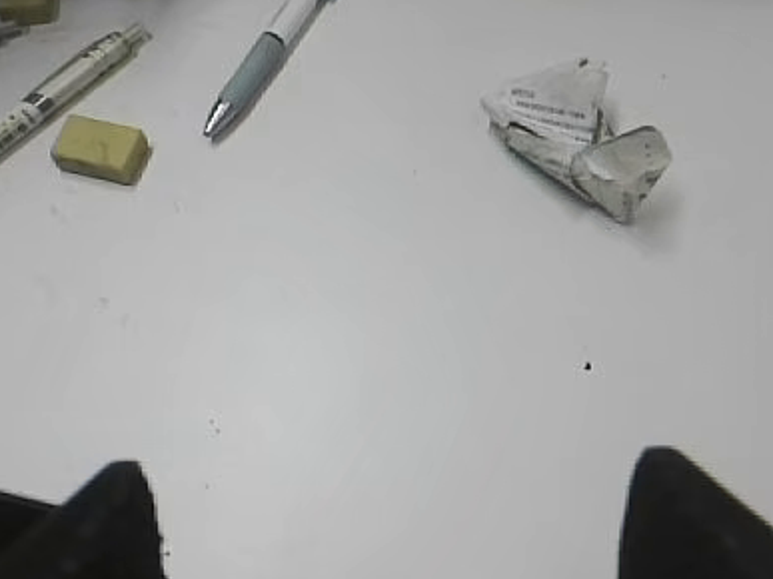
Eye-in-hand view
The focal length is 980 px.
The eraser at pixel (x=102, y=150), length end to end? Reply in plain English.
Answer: The actual length of the eraser at pixel (x=102, y=150) is close to 3.5 cm.
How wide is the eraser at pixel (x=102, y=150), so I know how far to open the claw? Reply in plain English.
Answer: The real-world width of the eraser at pixel (x=102, y=150) is close to 2.2 cm.
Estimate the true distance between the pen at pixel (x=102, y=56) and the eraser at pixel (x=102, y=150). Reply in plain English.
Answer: Straight-line distance, the pen at pixel (x=102, y=56) to the eraser at pixel (x=102, y=150): 5.3 cm.
